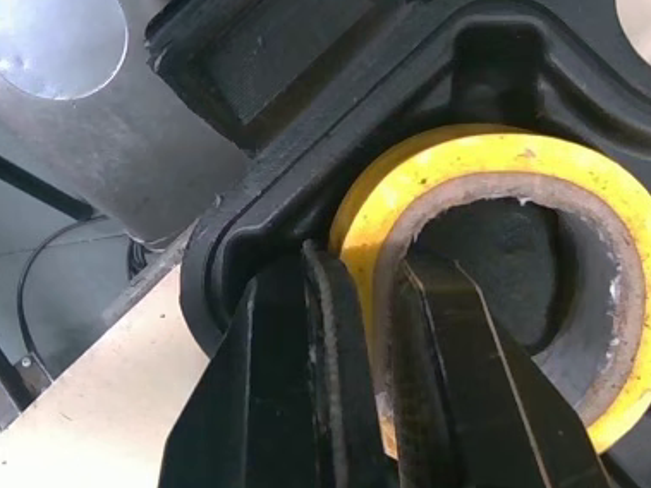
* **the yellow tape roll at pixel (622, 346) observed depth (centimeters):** 9.6
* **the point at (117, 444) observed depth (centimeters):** 14.0
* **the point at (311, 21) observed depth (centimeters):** 9.4
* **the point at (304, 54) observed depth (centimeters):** 9.6
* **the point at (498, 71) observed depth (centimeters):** 10.3
